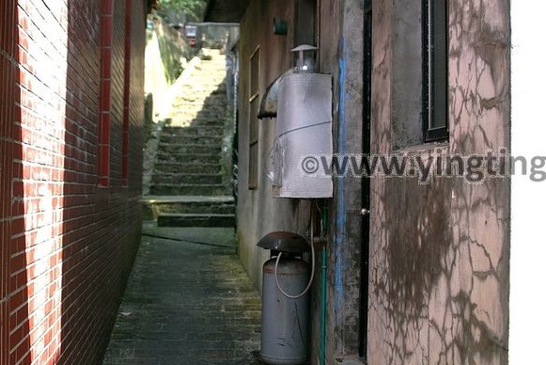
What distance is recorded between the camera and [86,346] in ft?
16.6

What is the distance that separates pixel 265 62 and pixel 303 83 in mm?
3360

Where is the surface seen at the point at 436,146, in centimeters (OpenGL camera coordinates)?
(72, 16, -322)

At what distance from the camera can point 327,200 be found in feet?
17.0

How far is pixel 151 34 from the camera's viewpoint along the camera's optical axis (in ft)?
61.6

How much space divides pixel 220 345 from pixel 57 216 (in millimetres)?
3594

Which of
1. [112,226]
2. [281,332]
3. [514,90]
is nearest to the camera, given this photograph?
[514,90]

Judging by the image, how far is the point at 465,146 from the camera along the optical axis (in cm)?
282

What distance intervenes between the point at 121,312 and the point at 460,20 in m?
5.87

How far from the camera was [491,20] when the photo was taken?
260 centimetres

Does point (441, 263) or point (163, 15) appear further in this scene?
point (163, 15)

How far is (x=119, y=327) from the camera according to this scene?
7234 millimetres

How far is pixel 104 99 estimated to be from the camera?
5968 mm

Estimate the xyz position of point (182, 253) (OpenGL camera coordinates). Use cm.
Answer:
(-147, -116, -1150)

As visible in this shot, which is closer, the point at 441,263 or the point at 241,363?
the point at 441,263

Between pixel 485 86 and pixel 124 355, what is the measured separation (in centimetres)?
478

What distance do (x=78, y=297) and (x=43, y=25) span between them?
211 cm

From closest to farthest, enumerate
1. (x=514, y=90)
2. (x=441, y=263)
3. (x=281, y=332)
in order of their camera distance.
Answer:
1. (x=514, y=90)
2. (x=441, y=263)
3. (x=281, y=332)

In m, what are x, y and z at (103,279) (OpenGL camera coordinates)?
(-1.50, -0.86, -6.21)

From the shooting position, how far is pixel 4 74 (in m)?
2.24

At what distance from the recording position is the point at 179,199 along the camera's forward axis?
15.0m

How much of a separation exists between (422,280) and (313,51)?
2.48m

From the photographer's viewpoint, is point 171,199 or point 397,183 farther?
point 171,199
